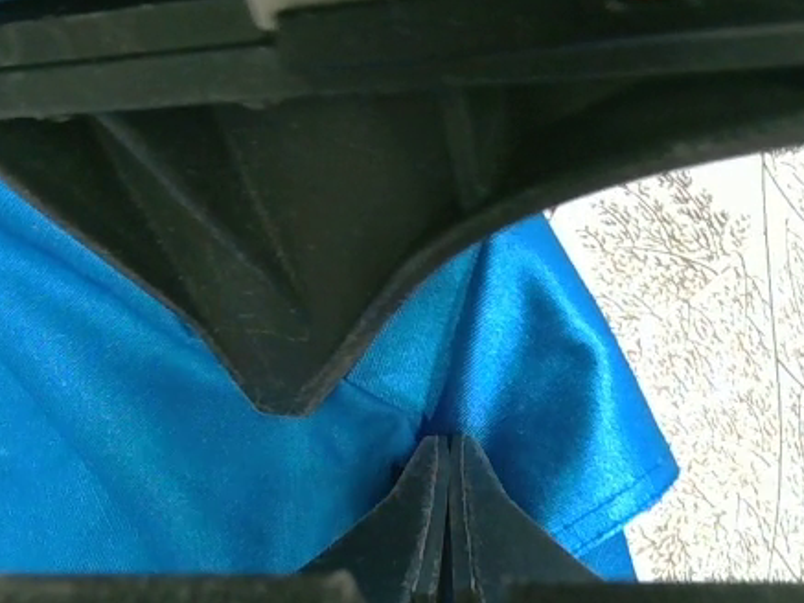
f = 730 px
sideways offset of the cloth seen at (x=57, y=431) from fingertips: Left: 8.4 centimetres.
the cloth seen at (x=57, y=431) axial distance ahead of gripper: 0.5 centimetres.
